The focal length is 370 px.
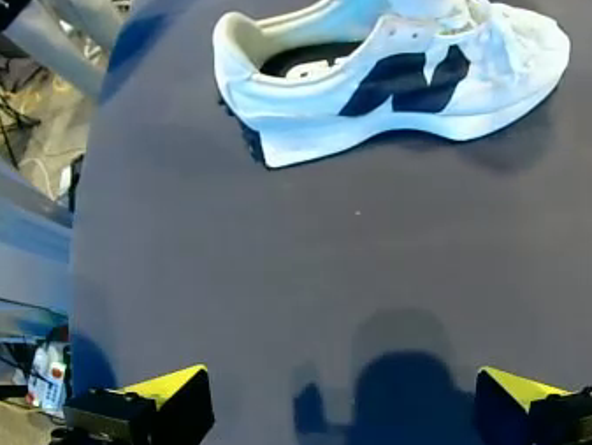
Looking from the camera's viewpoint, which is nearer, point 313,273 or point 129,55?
point 313,273

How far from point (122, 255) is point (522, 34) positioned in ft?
1.315

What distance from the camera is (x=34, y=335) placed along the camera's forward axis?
0.710 metres

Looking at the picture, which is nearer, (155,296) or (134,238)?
(155,296)

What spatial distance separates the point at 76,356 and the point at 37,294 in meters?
0.408

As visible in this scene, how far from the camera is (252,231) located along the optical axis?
0.975ft

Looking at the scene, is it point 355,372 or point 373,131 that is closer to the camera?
point 355,372

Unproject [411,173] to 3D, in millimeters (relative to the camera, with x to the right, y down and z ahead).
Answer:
(89, -39, 275)

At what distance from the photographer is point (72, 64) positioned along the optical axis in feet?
4.149

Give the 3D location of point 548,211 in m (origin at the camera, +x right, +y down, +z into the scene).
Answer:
(0.191, -0.010, 0.234)

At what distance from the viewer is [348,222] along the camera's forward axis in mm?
277

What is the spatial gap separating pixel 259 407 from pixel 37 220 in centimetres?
58.9

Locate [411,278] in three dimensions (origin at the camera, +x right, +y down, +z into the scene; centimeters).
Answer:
(8.2, 4.0, 25.0)

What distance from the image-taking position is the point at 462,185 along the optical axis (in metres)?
0.260

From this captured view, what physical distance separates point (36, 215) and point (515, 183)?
0.747 m

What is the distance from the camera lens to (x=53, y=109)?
5.934 ft

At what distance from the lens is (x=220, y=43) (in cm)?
21.4

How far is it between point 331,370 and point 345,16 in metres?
0.259

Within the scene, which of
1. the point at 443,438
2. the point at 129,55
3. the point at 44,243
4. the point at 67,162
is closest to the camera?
the point at 443,438

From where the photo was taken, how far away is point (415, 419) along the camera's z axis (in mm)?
219

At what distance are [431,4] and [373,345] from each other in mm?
230

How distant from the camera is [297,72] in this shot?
27.4 cm

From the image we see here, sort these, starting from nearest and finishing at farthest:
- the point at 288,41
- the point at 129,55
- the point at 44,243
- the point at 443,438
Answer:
the point at 443,438
the point at 288,41
the point at 129,55
the point at 44,243
